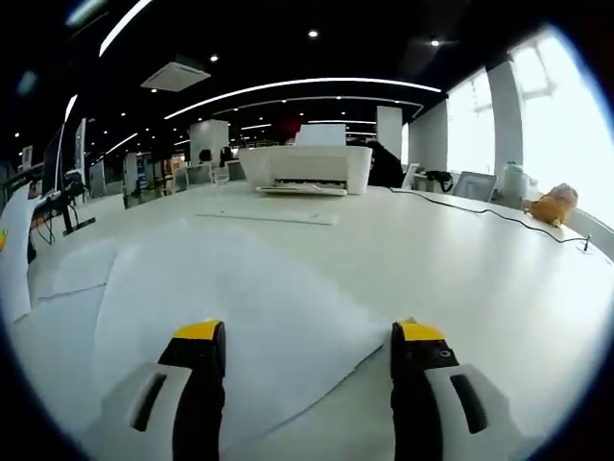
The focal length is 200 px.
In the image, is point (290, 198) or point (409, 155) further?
point (409, 155)

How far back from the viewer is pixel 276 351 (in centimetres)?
10.2

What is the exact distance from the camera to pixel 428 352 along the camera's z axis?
6.7 centimetres

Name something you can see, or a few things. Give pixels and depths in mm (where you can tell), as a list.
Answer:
- cable (504, 217)
- table (481, 279)
- printer (307, 168): 617 mm

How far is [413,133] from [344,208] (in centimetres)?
624.4

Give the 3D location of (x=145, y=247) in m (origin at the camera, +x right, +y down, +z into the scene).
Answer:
(-0.241, 0.021, 0.228)

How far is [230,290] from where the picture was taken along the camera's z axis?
15.7cm

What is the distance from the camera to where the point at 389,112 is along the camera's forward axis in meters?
4.430

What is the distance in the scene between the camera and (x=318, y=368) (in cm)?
9.1

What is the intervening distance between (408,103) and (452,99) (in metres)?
1.584

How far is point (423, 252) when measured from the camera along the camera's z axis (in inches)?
8.85

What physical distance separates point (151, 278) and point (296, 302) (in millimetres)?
154

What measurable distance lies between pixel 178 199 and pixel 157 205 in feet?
0.289

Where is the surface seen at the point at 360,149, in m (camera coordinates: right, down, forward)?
(0.147, -0.235, 0.518)

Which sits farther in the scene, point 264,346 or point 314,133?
point 314,133

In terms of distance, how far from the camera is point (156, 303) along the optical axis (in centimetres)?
12.6

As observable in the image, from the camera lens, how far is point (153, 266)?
0.181 metres

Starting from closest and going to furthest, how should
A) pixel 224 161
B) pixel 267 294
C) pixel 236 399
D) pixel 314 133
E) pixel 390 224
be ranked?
pixel 236 399 < pixel 267 294 < pixel 390 224 < pixel 314 133 < pixel 224 161
